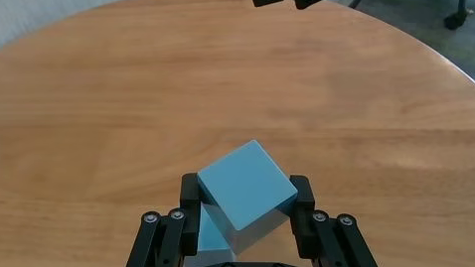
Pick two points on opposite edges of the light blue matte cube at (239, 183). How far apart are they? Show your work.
Actual size ~ 3.7 cm
Opposite edges: (222, 157), (271, 230)
Size in the image = sqrt((271 - 222)**2 + (230 - 157)**2) = 88 px
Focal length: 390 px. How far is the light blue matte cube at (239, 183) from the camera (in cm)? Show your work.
Depth = focal length * actual size / size in the image = 390 * 3.7 / 88 = 16.4 cm
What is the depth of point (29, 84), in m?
0.413
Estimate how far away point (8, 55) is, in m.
0.457
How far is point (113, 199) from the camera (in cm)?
30.3
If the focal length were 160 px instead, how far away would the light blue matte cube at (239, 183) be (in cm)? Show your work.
Depth = focal length * actual size / size in the image = 160 * 3.7 / 88 = 6.7 cm
